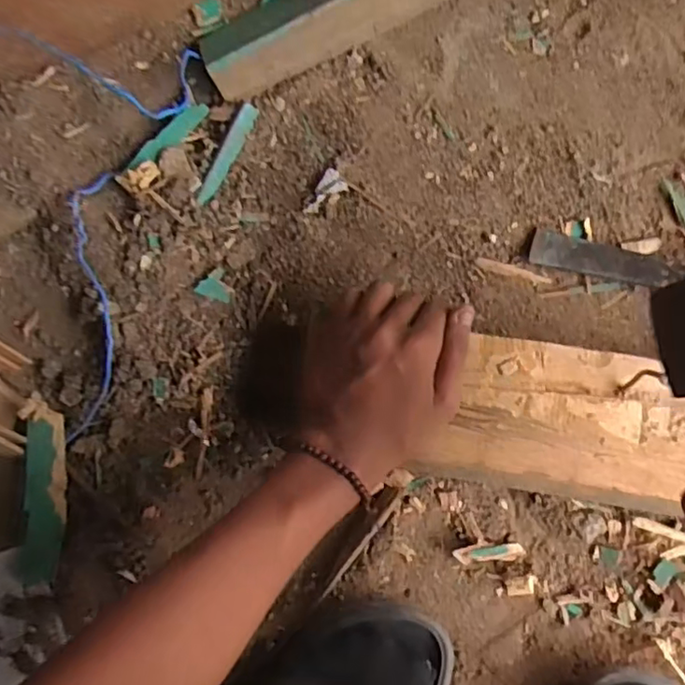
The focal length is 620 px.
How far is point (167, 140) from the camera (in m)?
0.44
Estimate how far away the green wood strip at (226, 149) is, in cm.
44.5
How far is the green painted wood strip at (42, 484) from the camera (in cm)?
43.2
